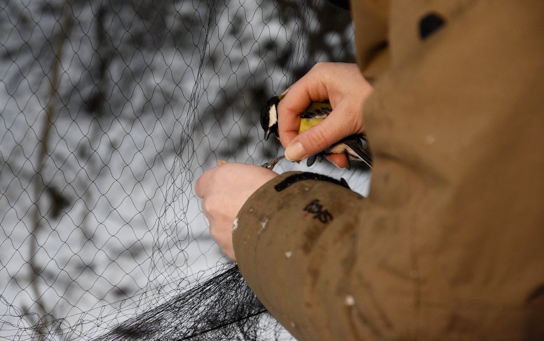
Estimate how far from the lens the great tit located at (311, 120) is. No need to be exact. Reply in plain English.
Answer:
The range from the camera to the great tit located at (311, 120) is 742 mm.
